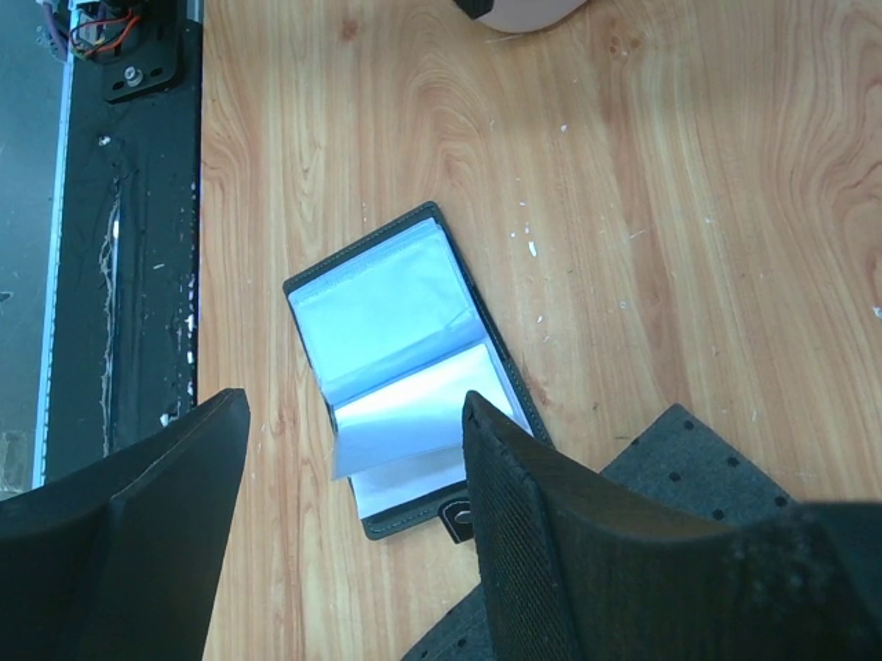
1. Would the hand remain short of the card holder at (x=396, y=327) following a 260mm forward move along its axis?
No.
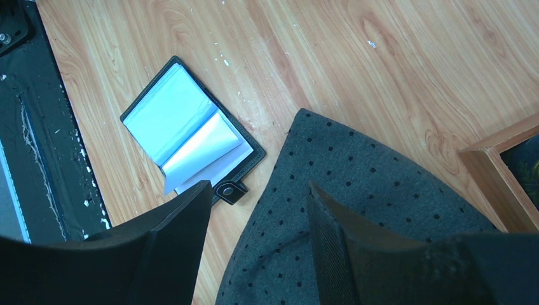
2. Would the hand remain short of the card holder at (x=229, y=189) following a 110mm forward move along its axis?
No.
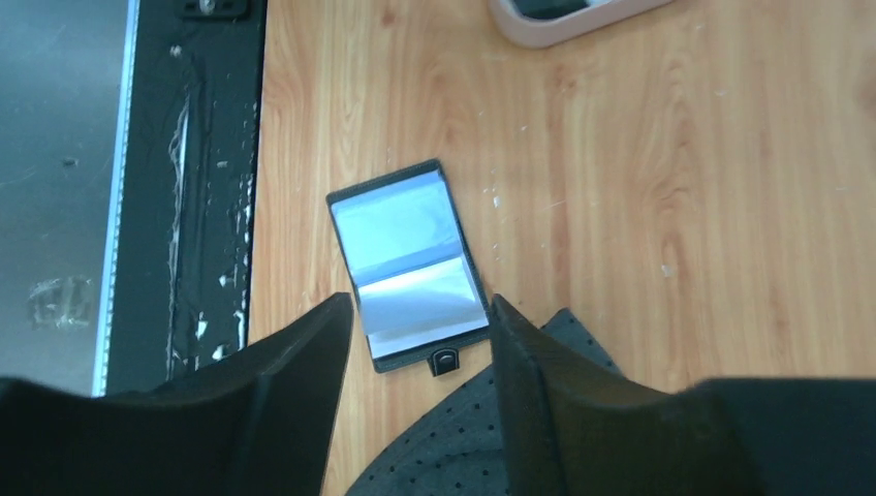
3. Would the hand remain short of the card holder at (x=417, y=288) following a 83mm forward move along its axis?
Yes.
